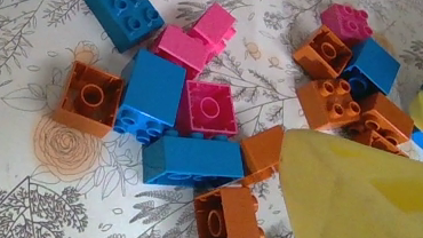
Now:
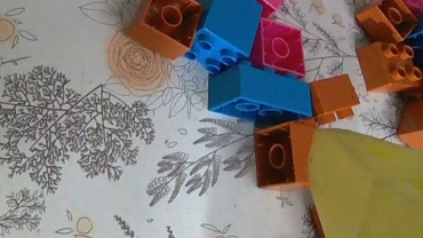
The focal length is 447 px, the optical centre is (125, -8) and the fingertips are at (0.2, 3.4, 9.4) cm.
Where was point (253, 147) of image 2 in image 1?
[194, 214]
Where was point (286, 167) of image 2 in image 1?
[222, 236]
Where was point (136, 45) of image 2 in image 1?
[63, 127]
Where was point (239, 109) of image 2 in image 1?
[173, 178]
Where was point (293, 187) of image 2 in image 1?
out of view
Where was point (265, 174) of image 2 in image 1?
out of view
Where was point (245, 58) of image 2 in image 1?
[170, 128]
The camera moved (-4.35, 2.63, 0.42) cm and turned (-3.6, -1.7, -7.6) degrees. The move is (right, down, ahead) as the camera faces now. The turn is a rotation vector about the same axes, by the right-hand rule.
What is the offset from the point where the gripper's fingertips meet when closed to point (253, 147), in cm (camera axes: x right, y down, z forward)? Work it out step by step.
Same point in image 1: (194, 214)
Lens distortion: small
Without the rotation = (194, 214) rotated by (3.6, 1.7, 7.6) degrees = (178, 189)
Shift in x = 178 - 253 = -75 px
Pixels from centre = 178 - 125 = 53 px
Depth = (focal length * move right - pixels from centre * move ahead) / shift = (447 * (-4.35) - 53 * 0.42) / (-75) = (-1944.45 - 22.26) / (-75) = -1966.71 / (-75) = 26.2 cm
Right of the camera = (x - centre x) * depth / focal length = (253 - 125) * 26.2 / 447 = 7.5 cm
Down from the camera = (y - centre y) * depth / focal length = (147 - (-8)) * 26.2 / 447 = 9.1 cm
From the fingertips = (right, down, depth) - fingertips = (7.5, 9.1, 26.2) - (0.2, 3.4, 9.4) = (7.3, 5.7, 16.8) cm
Would the fingertips close on that exact spot? no
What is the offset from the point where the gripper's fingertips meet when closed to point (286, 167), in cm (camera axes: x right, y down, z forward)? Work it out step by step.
Same point in image 1: (222, 236)
Lens distortion: small
Without the rotation = (222, 236) rotated by (3.6, 1.7, 7.6) degrees = (202, 213)
Shift in x = 202 - 286 = -84 px
Pixels from centre = 202 - 125 = 77 px
Depth = (focal length * move right - pixels from centre * move ahead) / shift = (447 * (-4.35) - 77 * 0.42) / (-84) = (-1944.45 - 32.34) / (-84) = -1976.79 / (-84) = 23.5 cm
Right of the camera ~ 8.6 cm
Down from the camera ~ 9.3 cm
From the fingertips = (right, down, depth) - fingertips = (8.6, 9.3, 23.5) - (0.2, 3.4, 9.4) = (8.4, 5.9, 14.1) cm
Would the fingertips close on that exact spot? no
